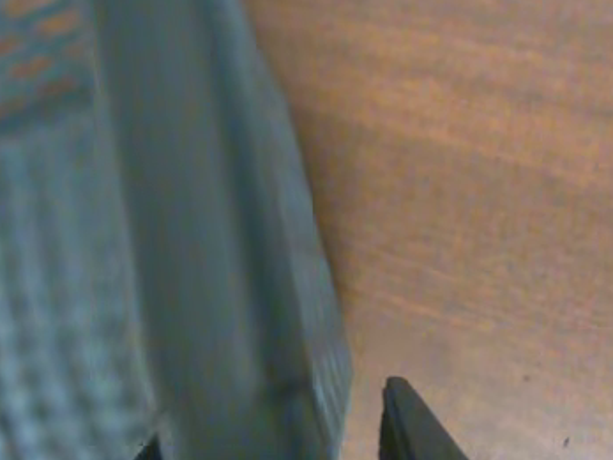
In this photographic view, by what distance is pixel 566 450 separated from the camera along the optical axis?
304mm

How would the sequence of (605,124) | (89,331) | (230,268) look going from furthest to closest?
(89,331) > (605,124) > (230,268)

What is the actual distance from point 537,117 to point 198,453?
0.996 ft

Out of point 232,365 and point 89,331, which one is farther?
point 89,331

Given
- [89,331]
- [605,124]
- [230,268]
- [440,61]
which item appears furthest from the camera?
[89,331]

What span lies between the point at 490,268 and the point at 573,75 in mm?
118

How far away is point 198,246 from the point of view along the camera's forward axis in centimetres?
6.2

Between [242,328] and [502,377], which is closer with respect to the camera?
[242,328]

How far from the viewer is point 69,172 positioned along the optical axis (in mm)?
361

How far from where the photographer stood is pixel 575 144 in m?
0.313

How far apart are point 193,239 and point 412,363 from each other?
282 millimetres

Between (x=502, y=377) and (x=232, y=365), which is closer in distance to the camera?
(x=232, y=365)

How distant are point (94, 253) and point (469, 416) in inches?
9.50

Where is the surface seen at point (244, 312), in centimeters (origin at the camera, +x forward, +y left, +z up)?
(6.2, 0.7, -0.9)

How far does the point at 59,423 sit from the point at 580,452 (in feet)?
0.964

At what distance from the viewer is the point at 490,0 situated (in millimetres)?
328

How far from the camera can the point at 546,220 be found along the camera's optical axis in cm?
31.4

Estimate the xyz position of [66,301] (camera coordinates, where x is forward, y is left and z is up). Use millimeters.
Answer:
(364, 151, -45)

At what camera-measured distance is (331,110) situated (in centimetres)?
34.5

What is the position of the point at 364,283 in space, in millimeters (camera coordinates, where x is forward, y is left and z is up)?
(334, -34, -31)

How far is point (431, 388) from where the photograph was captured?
32.2 centimetres

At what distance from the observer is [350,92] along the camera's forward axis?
34.3cm
